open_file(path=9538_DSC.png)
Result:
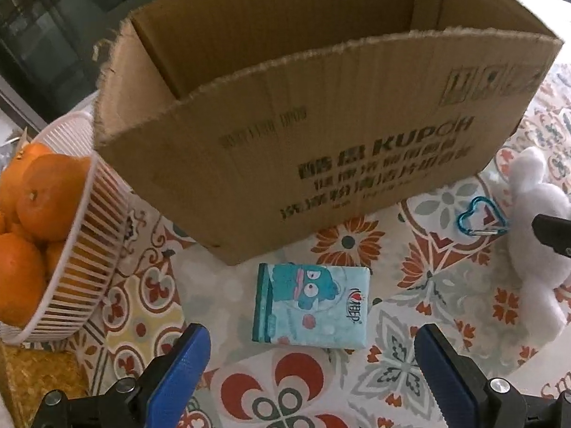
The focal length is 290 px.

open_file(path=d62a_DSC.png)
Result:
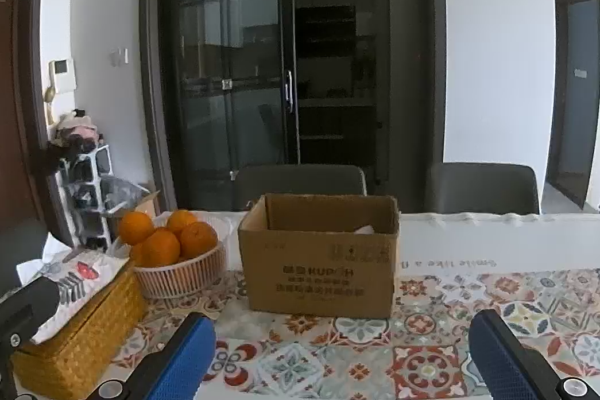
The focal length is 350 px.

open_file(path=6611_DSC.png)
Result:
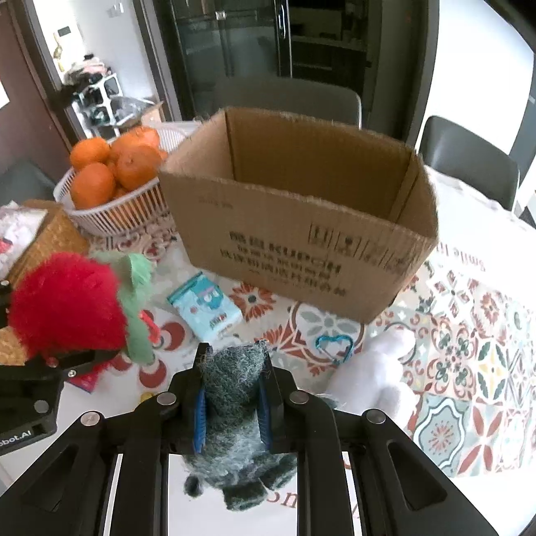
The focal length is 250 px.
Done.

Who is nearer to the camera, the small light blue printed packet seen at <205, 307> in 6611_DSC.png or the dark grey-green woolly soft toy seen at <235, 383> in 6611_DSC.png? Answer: Looks like the dark grey-green woolly soft toy.
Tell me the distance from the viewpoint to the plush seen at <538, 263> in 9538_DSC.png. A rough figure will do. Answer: Its depth is about 15 centimetres.
